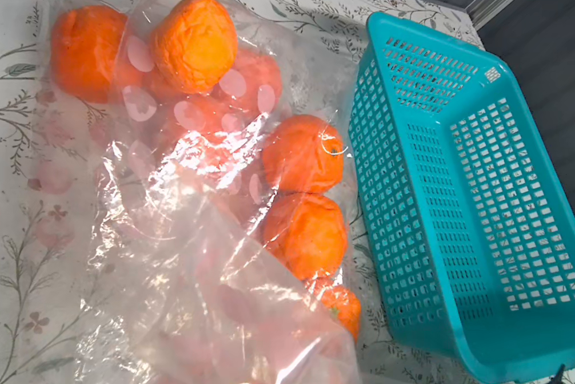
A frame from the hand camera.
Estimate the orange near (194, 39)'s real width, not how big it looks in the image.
about 6.1cm
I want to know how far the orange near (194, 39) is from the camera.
about 26.3cm
